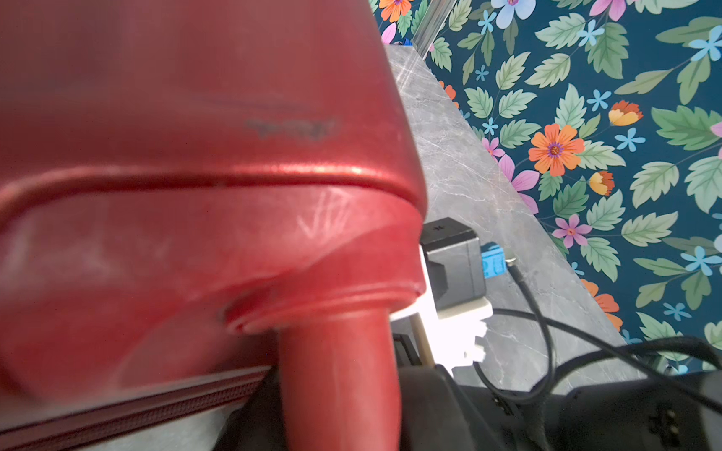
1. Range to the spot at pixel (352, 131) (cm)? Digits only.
5.9
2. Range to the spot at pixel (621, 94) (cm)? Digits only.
41.2
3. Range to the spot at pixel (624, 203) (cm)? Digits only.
44.5
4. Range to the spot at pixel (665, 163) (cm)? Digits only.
39.6
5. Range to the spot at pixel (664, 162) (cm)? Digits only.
39.7
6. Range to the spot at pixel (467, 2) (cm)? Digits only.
54.4
